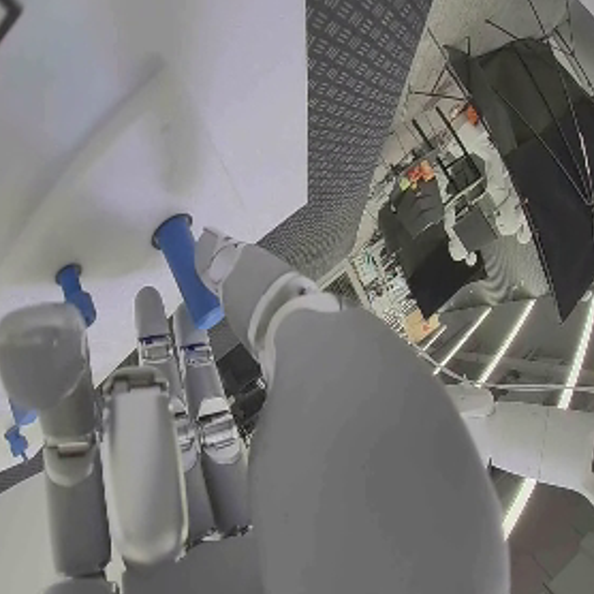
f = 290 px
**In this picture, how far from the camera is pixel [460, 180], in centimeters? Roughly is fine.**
199 cm or so.

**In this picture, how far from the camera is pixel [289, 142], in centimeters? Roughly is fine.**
Around 16 cm.

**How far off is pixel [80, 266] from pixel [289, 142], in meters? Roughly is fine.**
About 0.12 m.

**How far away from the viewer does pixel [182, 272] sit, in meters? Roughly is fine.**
About 0.12 m.

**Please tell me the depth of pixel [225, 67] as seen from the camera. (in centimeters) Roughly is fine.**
About 9 cm from the camera.

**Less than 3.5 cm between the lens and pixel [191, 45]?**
no

